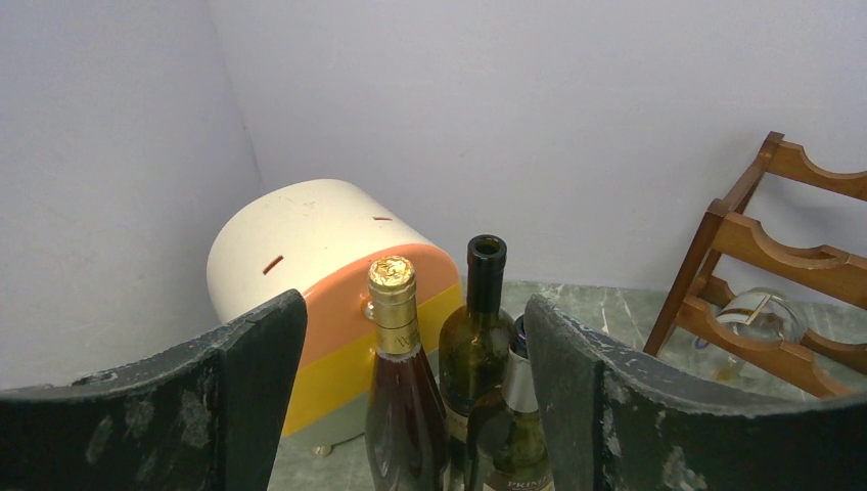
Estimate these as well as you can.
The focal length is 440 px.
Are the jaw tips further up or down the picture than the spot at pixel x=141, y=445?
The jaw tips are further up in the picture.
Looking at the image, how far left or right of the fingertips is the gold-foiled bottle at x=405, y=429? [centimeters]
Roughly 1.4 centimeters to the left for the gold-foiled bottle at x=405, y=429.
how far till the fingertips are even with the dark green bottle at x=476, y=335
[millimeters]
It's 91 millimeters.
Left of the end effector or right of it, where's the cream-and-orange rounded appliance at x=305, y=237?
The answer is left.
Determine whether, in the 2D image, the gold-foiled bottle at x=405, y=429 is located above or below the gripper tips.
In the 2D image, the gold-foiled bottle at x=405, y=429 is below the gripper tips.
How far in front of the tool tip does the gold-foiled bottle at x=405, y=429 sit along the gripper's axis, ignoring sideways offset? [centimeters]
About 2.3 centimeters.
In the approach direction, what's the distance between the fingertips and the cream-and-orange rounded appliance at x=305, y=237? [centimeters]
About 18.4 centimeters.
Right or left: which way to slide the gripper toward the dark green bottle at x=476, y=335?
My answer: right.
